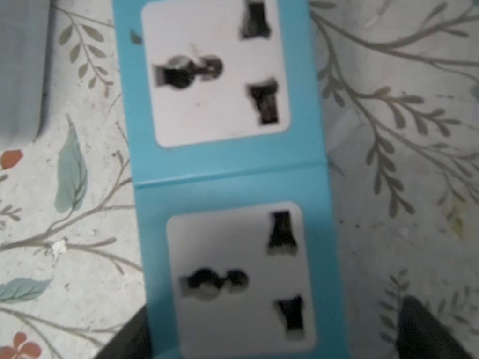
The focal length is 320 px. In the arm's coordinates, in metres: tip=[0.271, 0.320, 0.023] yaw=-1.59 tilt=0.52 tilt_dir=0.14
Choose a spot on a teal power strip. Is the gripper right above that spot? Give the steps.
Teal power strip: at (221, 172)
Going straight down, the gripper lands at: (280, 313)
Gap right in the picture ≈ -0.013 m
Gap up in the picture ≈ 0.041 m
Picture right, in the arm's axes = (cos(yaw), sin(yaw)) = (cos(-1.59), sin(-1.59)) = (-0.019, -1.000)
Picture up, in the arm's axes = (-sin(yaw), cos(yaw)) = (1.000, -0.019)
Move = gap right · picture right + gap up · picture up = -0.013 · (-0.019, -1.000) + 0.041 · (1.000, -0.019) = (0.041, 0.012) m
Target = tip + move = (0.271, 0.320) + (0.041, 0.012) = (0.312, 0.332) m
Distance to move = √(0.041² + 0.012²) = 0.043 m
Lined up (within 0.02 m)? 0.043 ≥ 0.02, so no
